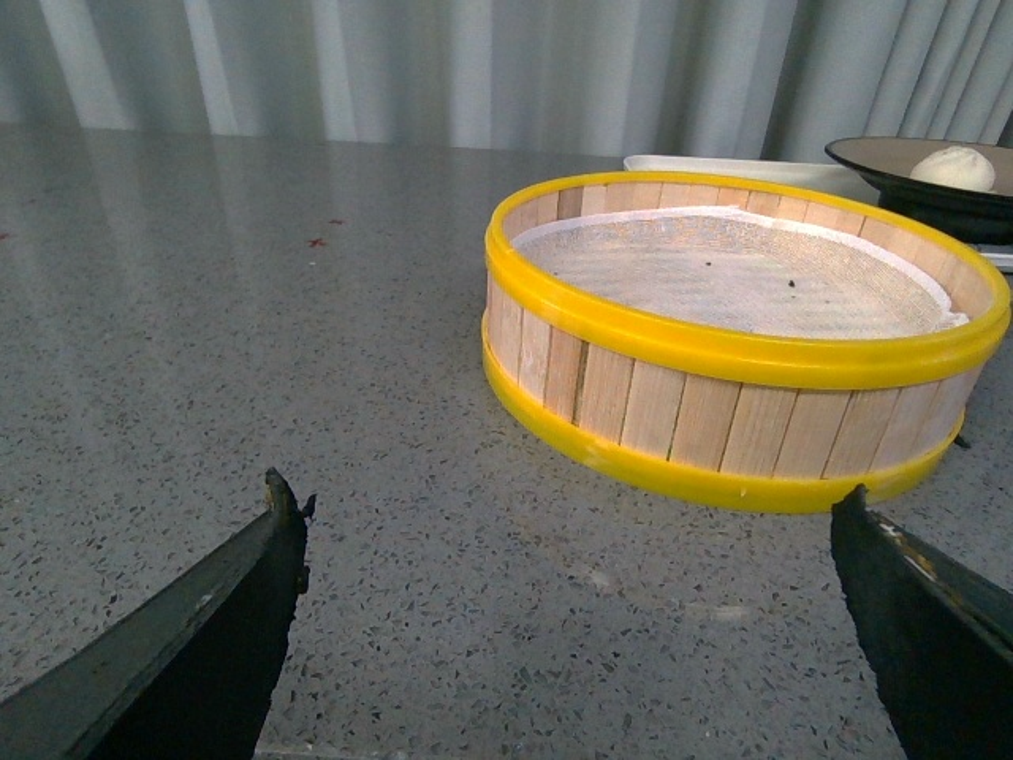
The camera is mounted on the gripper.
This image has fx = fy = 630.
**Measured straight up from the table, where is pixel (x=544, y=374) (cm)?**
3.0 cm

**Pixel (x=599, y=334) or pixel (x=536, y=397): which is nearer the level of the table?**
Pixel (x=536, y=397)

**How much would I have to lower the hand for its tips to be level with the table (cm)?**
8.0 cm

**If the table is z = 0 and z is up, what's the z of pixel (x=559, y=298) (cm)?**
6.2 cm

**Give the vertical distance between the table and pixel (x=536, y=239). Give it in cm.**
4.2 cm

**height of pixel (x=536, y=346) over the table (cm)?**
4.0 cm

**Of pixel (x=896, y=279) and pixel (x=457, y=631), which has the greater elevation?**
Pixel (x=896, y=279)

